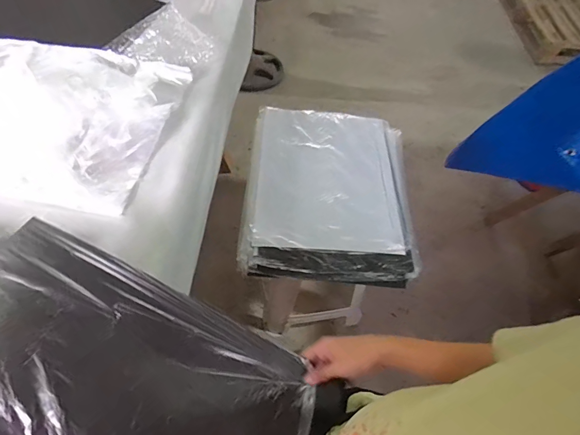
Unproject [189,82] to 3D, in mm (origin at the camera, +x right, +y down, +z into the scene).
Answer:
(-229, -309, 880)

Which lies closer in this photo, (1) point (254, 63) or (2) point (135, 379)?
(2) point (135, 379)

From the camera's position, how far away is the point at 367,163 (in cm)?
106.7

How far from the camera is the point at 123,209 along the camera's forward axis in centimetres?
68.5

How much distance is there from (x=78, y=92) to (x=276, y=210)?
1.653 ft

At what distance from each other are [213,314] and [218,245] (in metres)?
0.879

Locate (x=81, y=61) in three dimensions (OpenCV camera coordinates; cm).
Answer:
(-46.7, -35.1, 86.1)

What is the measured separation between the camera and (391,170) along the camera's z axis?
3.472 ft

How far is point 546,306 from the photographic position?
156.0 cm

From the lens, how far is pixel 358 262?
91.5 cm

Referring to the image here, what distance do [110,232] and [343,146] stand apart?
684 millimetres

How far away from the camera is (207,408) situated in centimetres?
46.4

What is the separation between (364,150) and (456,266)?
0.880 m

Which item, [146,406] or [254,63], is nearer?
[146,406]

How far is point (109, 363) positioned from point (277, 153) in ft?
2.438

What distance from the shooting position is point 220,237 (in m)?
1.404

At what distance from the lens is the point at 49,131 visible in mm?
751

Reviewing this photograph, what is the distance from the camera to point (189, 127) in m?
0.814

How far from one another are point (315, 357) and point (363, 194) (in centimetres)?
57.9

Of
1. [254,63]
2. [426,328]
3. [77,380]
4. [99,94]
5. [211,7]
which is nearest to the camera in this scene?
[77,380]

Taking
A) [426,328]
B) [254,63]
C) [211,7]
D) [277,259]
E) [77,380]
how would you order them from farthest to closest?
[254,63] > [426,328] > [211,7] > [277,259] > [77,380]

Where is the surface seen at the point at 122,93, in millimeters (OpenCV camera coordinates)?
(-329, -243, 753)
